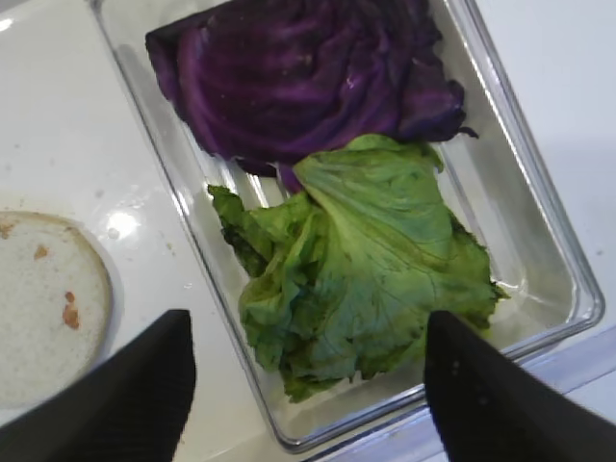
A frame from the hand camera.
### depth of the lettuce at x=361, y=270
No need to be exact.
192 mm

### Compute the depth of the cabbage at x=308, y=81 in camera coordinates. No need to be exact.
183 mm

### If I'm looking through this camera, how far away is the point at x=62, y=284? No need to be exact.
213 mm

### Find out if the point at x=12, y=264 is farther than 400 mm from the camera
no

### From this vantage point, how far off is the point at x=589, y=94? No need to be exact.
234 mm

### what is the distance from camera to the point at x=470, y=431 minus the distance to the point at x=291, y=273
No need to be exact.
-99 mm

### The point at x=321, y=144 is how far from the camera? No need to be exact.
189 mm

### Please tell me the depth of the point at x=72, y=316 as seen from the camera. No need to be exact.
213 mm

